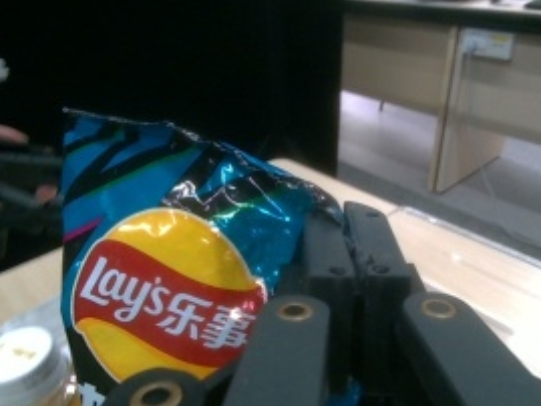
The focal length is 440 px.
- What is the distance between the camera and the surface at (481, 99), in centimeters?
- Around 150 centimeters.
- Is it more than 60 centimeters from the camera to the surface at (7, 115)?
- Yes.
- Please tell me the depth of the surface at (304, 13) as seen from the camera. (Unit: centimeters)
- Around 137 centimeters.
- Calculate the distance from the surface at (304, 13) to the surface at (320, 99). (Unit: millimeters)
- Around 274 millimeters.
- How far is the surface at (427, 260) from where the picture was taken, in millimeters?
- Around 480 millimeters.
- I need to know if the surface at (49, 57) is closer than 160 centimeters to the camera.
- Yes.
